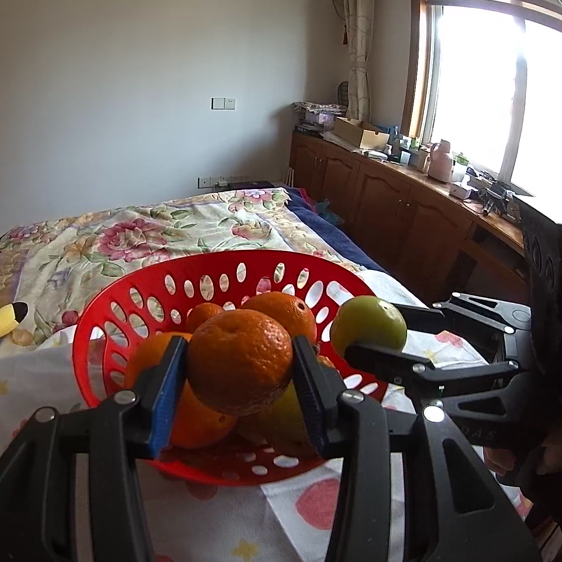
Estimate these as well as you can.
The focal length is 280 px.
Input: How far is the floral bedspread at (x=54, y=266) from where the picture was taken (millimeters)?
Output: 824 millimeters
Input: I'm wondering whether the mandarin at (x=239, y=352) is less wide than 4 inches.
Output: yes
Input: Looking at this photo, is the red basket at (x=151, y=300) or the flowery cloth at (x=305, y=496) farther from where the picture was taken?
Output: the red basket
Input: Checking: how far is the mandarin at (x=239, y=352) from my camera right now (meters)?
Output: 0.099 meters
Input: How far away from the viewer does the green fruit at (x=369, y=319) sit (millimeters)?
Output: 156 millimeters
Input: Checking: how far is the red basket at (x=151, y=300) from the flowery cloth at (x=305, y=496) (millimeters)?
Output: 236 millimeters
